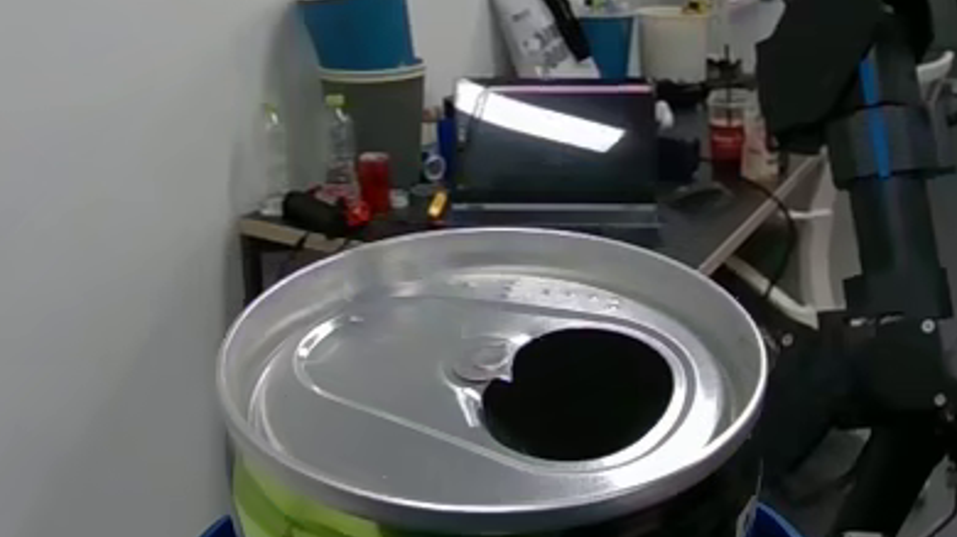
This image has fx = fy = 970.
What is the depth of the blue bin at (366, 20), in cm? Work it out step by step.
Physical size ~ 18.3 cm
Opposite edges: (309, 33), (408, 17)
Size in the image = sqrt((408 - 309)**2 + (33 - 17)**2) = 100 px
Distance from the camera = focal length * physical size / size in the image = 970 * 18.3 / 100 = 177.5 cm
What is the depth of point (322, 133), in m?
1.84
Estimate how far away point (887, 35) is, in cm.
38.1
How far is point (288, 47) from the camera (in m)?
1.74
